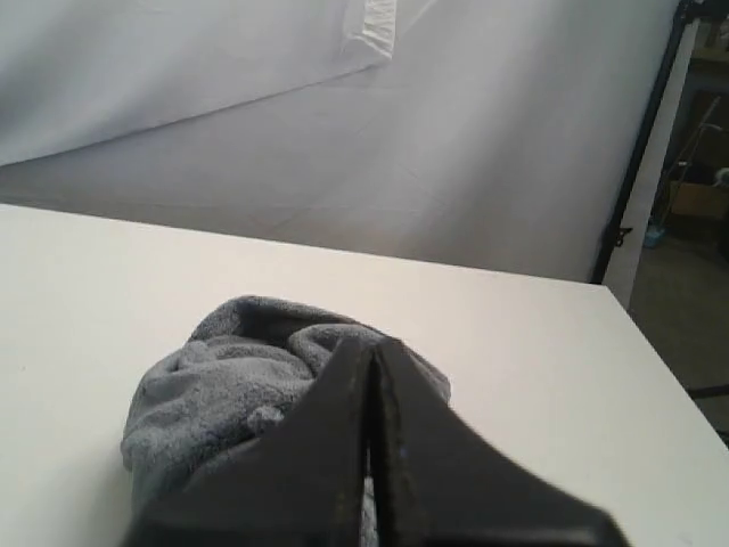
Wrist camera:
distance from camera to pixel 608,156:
107 centimeters
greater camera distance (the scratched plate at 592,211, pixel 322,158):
no scratched plate visible
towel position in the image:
222,389
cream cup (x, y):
no cream cup visible
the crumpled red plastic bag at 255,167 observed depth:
not in frame
